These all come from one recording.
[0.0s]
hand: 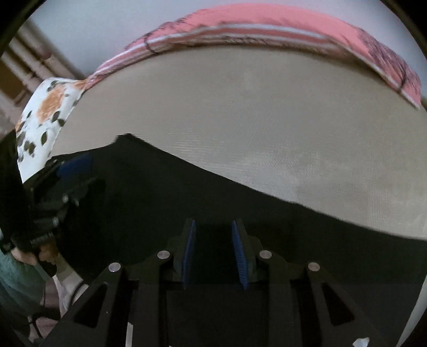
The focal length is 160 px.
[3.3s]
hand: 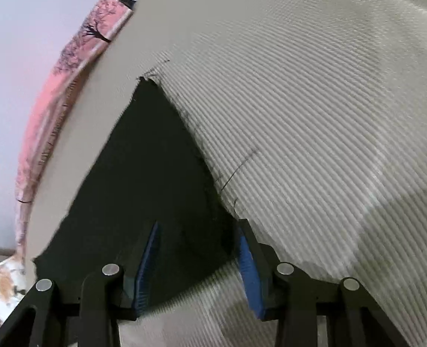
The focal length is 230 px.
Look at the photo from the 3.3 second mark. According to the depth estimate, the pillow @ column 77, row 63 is 389 mm from the camera.
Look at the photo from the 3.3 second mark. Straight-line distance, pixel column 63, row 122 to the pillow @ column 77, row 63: 165 mm.
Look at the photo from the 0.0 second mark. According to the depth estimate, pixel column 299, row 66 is 193 mm from the camera.
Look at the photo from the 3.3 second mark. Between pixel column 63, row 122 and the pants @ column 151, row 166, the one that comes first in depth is the pants @ column 151, row 166.
